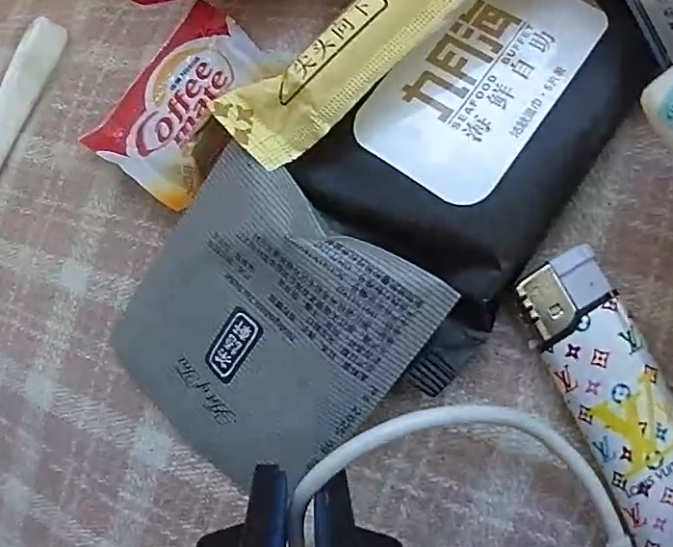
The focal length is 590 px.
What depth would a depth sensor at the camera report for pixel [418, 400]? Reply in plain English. The depth is 145 mm.
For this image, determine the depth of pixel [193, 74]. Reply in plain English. Its depth is about 176 mm.
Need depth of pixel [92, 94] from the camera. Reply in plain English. It's roughly 200 mm from the lens.
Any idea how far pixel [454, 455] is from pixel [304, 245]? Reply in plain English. approx 64 mm
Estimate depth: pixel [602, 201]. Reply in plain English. Close to 141 mm.
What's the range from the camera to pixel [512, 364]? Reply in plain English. It's about 140 mm away.
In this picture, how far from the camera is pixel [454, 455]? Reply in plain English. 140 mm, roughly.
